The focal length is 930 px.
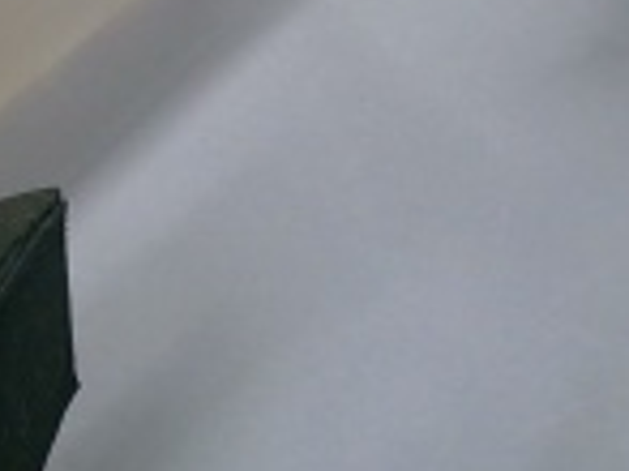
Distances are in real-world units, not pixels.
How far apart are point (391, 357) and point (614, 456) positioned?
0.05m

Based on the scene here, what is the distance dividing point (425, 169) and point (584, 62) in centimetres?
5.8

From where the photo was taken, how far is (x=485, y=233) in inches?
7.40

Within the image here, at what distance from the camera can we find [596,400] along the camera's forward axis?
179 mm

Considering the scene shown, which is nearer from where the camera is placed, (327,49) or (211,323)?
(211,323)

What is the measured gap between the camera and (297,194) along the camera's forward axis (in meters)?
0.18

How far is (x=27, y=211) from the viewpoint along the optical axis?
9.1cm

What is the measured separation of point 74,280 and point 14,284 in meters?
0.07

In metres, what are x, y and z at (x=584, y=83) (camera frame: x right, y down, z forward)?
(0.062, -0.035, 0.218)

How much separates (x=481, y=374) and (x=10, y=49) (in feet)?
0.33

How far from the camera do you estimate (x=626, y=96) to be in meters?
0.22

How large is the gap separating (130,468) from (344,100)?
8.7 cm

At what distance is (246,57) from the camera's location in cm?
18.8

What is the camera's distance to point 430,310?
0.17 m

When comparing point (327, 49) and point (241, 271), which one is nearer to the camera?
point (241, 271)

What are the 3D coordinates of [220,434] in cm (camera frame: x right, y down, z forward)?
(-1.5, 3.2, 15.0)

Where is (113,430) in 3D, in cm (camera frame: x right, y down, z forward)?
(-3.2, 3.1, 14.4)

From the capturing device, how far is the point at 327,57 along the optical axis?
0.640 ft

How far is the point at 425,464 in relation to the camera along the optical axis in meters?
0.16
